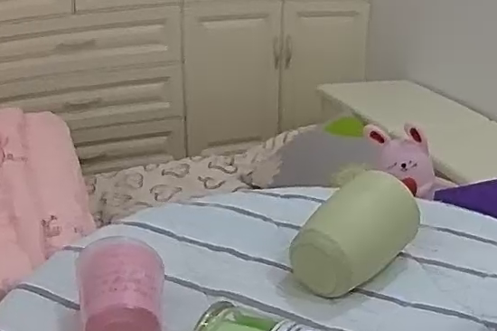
Could you tell me the width of the green cup @ [354, 245]? Report lengths in centimeters.
around 7 cm
From this vantage point, how far off is the pink cup? Report lengths in centimeters.
around 36 cm
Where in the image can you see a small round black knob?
I can't see the small round black knob here.
